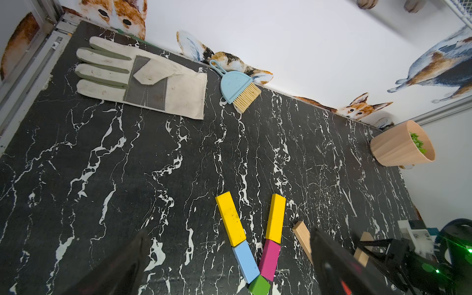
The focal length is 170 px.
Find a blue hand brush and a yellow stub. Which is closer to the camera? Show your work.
Blue hand brush: at (240, 91), depth ≈ 44.9 cm
Yellow stub: at (228, 212), depth ≈ 31.9 cm
Compare the depths: 31.9 < 44.9
Closer: yellow stub
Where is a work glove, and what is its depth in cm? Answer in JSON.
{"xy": [125, 75], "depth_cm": 34.0}
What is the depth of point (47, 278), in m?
0.214
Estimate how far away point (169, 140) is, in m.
0.337
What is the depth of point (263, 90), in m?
0.496
